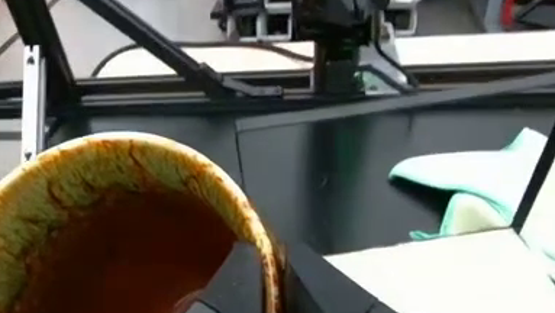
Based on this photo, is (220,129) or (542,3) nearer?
(220,129)

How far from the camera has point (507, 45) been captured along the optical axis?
2.310ft

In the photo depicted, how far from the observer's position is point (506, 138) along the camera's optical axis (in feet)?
1.770

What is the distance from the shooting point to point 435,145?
534 millimetres

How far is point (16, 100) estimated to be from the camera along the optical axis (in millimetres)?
643

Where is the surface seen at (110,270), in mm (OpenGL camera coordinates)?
(-56, -38, -150)

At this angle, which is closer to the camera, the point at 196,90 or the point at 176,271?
the point at 176,271

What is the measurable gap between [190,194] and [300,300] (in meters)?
0.061

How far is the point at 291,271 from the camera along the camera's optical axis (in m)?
0.086

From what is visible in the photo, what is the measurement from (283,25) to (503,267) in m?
2.115

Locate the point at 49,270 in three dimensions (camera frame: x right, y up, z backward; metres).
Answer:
(-0.073, -0.037, -0.141)

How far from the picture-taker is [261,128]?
0.266 m

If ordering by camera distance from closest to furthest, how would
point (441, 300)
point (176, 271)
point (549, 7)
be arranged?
point (176, 271) < point (441, 300) < point (549, 7)

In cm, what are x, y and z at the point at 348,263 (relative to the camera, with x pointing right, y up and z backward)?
(5.2, -8.0, -35.6)

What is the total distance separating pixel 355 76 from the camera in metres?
0.584

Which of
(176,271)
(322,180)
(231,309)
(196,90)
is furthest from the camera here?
(196,90)

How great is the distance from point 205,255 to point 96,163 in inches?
1.94

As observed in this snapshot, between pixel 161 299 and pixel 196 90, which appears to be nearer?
pixel 161 299

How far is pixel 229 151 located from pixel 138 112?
0.529 ft

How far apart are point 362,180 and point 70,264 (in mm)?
385

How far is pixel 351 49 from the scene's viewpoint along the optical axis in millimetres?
564

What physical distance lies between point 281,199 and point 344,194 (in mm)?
62

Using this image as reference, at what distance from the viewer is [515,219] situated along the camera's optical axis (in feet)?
1.222
